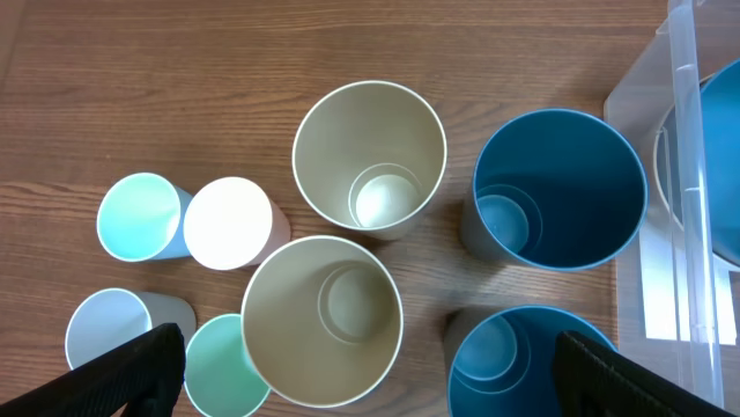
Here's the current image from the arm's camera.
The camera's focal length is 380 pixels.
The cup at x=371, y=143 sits 236 millimeters from the gripper's fingertips.
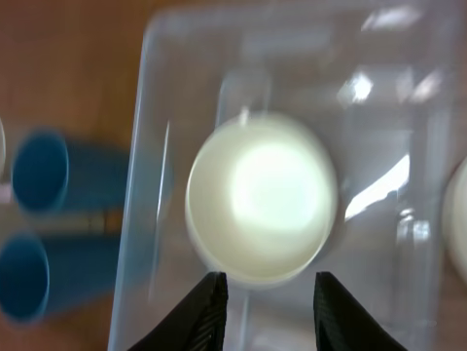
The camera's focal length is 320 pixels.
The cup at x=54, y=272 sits 314 millimeters from the gripper's fingertips.
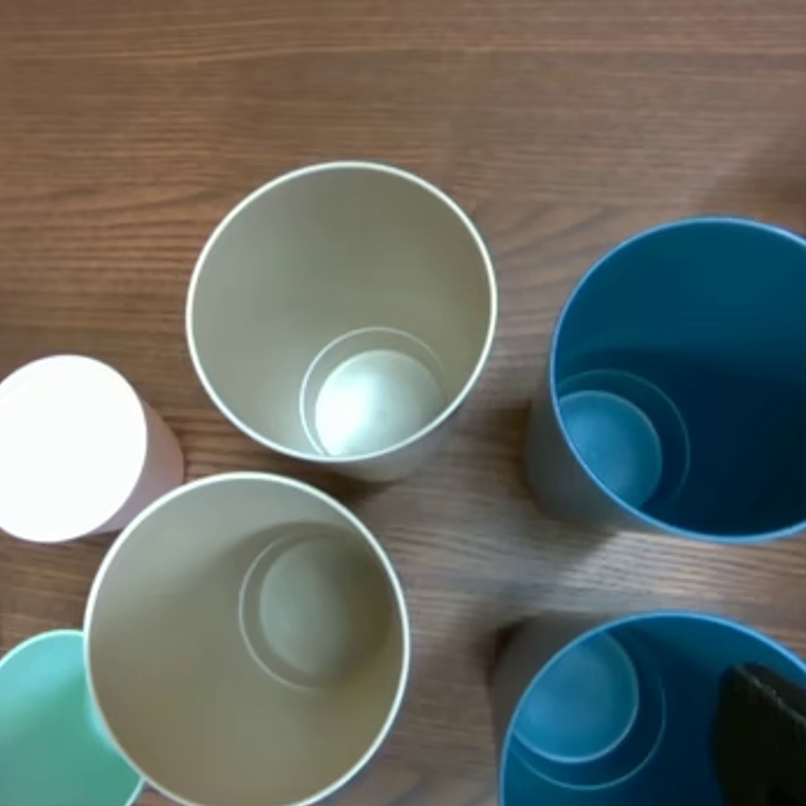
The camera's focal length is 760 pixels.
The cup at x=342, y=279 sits 230 millimeters from the gripper's fingertips.
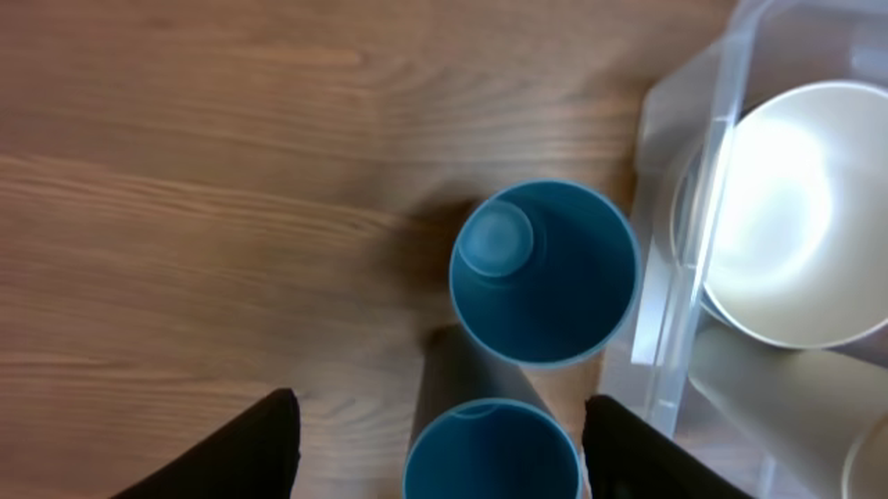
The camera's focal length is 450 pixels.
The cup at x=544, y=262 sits 261 millimeters from the gripper's fingertips.
